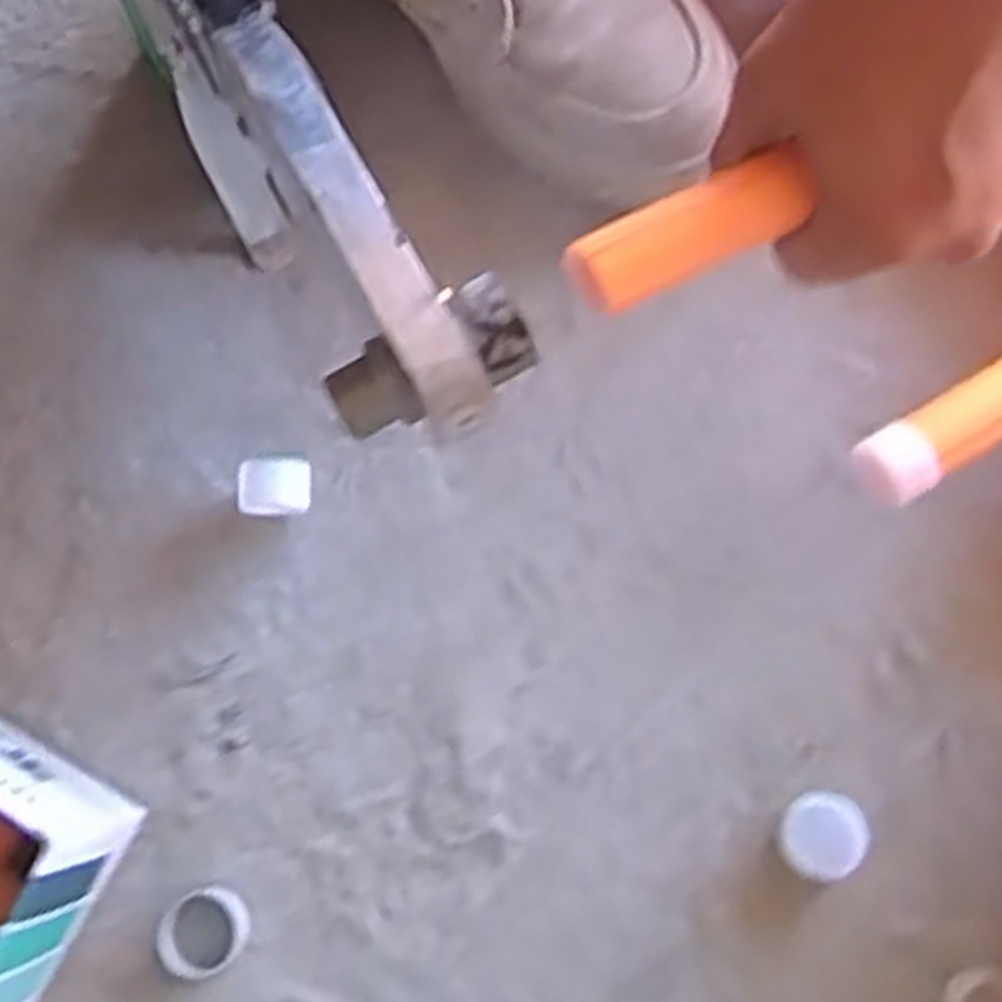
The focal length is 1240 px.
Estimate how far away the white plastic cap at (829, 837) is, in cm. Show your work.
Endpoints: (777, 837), (871, 837)
Physical size ≈ 3.5 cm
Size in pixels = 871 - 777 = 94 px
Distance from the camera = focal length · physical size / size in pixels = 1240 · 3.5 / 94 = 46.2 cm
